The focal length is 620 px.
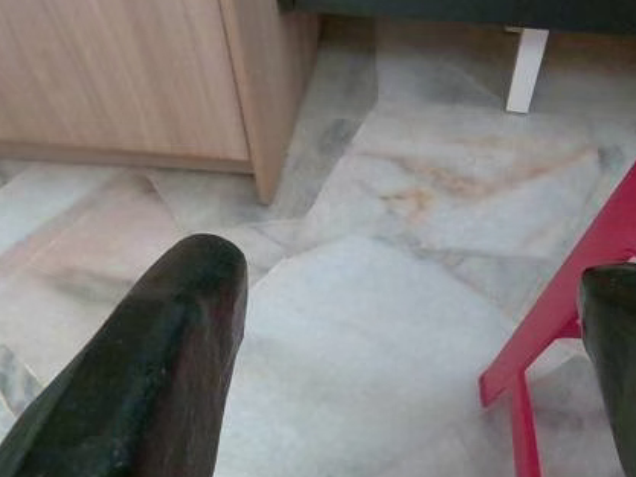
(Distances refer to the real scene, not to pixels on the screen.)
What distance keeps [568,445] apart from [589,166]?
1.534ft

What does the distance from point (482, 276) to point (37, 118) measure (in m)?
0.643

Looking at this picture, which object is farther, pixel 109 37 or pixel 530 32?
pixel 530 32

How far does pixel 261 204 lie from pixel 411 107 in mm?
324

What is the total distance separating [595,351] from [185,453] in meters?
0.062

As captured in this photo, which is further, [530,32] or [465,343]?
[530,32]

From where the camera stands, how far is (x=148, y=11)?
2.291 feet

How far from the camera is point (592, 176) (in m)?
0.935

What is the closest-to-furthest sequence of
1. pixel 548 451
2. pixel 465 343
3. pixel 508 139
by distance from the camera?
pixel 548 451, pixel 465 343, pixel 508 139

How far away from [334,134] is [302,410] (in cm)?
47.7

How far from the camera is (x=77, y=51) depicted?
762 millimetres

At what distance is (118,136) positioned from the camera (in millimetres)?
867

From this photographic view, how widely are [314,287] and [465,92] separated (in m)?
0.482

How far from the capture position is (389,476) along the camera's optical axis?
676mm

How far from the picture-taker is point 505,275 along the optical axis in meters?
0.830

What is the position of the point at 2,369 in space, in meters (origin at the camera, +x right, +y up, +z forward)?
(-0.386, -0.161, 0.786)

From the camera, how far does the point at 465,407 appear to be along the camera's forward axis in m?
0.717

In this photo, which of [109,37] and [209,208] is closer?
[109,37]

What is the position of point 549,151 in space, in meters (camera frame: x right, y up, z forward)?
(0.376, 0.141, 0.972)

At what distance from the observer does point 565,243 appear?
2.812ft

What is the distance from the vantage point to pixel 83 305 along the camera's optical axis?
0.836 meters

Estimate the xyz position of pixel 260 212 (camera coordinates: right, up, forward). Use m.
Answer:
(-0.084, 0.038, 0.921)

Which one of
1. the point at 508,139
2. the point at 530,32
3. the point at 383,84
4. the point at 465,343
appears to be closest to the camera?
the point at 465,343
